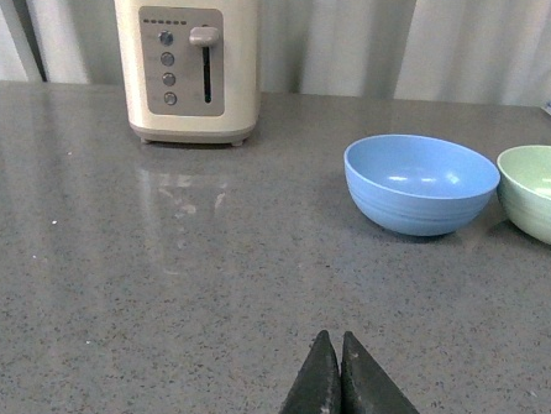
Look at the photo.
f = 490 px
### Find the blue bowl. Give the pixel, then the depth in centimeters.
(420, 183), 48 cm

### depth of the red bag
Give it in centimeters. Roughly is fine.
I don't see any red bag in this image.

